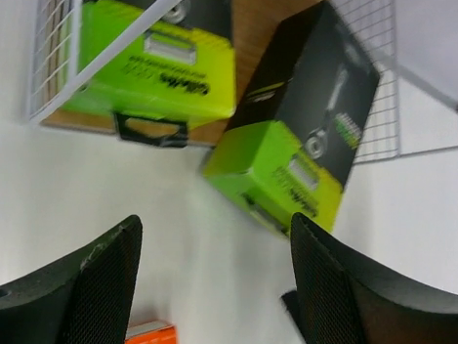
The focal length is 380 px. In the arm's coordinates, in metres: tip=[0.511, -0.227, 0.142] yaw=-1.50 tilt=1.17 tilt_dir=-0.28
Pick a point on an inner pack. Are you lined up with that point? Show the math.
Inner pack: pixel (157, 55)
Where the gripper would land if lowered straight down: (93, 229)
Offset right in the picture ≈ 0.007 m
Offset up in the picture ≈ 0.095 m
Picture right, in the arm's axes = (cos(yaw), sin(yaw)) = (cos(-1.50), sin(-1.50)) = (0.071, -0.997)
Picture up, in the arm's axes = (-sin(yaw), cos(yaw)) = (0.997, 0.071)
Move = offset right × picture right + offset up × picture up = 0.007 × (0.071, -0.997) + 0.095 × (0.997, 0.071) = (0.095, 0.000) m
New position = tip + move = (0.511, -0.227) + (0.095, 0.000) = (0.606, -0.227) m
Length of the move = √(0.095² + 0.000²) = 0.095 m
Lined up (within 0.02 m)? 0.095 ≥ 0.02, so no
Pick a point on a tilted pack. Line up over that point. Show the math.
Tilted pack: pixel (299, 135)
Where the gripper would land if lowered straight down: (93, 229)
Offset right in the picture ≈ 0.126 m
Offset up in the picture ≈ 0.068 m
Picture right, in the arm's axes = (cos(yaw), sin(yaw)) = (cos(-1.50), sin(-1.50)) = (0.071, -0.997)
Picture up, in the arm's axes = (-sin(yaw), cos(yaw)) = (0.997, 0.071)
Move = offset right × picture right + offset up × picture up = 0.126 × (0.071, -0.997) + 0.068 × (0.997, 0.071) = (0.077, -0.121) m
New position = tip + move = (0.511, -0.227) + (0.077, -0.121) = (0.588, -0.348) m
Length of the move = √(0.077² + (-0.121)²) = 0.143 m
Already lined up (within 0.02 m)? 0.143 ≥ 0.02, so no
